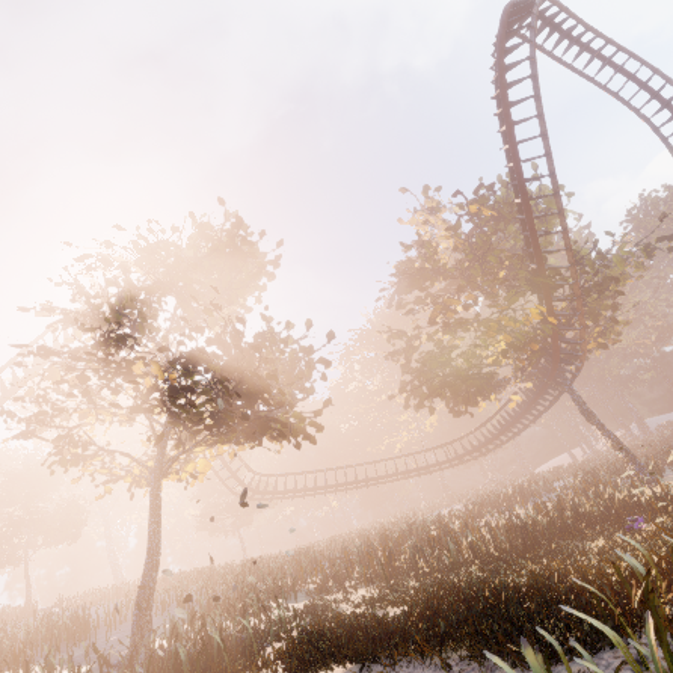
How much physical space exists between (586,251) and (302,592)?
2369cm

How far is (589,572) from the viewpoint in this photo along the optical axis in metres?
12.4

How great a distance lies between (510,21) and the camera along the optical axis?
21938 millimetres

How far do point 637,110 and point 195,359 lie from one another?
2922 cm

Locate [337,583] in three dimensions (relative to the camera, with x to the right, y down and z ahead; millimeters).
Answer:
(-55, 10400, 21842)

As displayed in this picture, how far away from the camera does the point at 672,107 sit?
90.1 feet

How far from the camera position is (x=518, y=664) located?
702 cm

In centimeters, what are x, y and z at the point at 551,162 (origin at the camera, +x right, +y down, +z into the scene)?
(971, -803, 2169)

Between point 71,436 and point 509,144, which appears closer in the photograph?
point 71,436

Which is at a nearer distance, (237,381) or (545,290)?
(237,381)

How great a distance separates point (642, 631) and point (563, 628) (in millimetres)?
979

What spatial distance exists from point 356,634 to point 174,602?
63.7 ft

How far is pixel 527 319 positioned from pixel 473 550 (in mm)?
12398

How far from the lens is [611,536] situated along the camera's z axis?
16700mm

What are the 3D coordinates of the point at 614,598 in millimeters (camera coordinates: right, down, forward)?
(3960, 3689, 7507)

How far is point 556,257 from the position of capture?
78.7 metres

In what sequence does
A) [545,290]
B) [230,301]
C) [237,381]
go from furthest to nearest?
[545,290] > [230,301] > [237,381]

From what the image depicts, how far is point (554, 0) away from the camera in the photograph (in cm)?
2357

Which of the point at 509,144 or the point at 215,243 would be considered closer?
the point at 215,243

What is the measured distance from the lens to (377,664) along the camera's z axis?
960cm

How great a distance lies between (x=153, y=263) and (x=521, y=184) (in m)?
16.8

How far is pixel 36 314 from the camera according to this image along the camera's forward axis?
60.5ft

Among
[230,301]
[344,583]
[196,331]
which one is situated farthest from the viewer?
[344,583]
